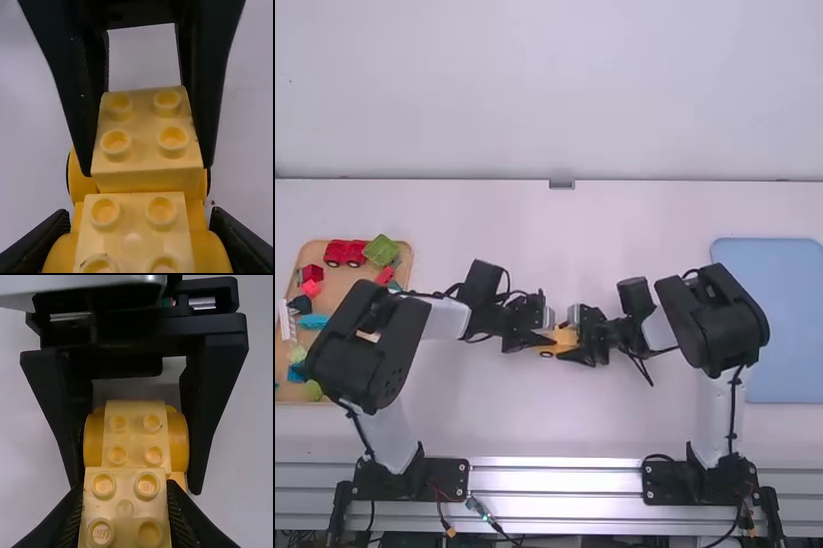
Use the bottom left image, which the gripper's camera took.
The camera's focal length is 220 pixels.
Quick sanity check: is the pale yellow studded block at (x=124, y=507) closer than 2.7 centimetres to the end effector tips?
yes
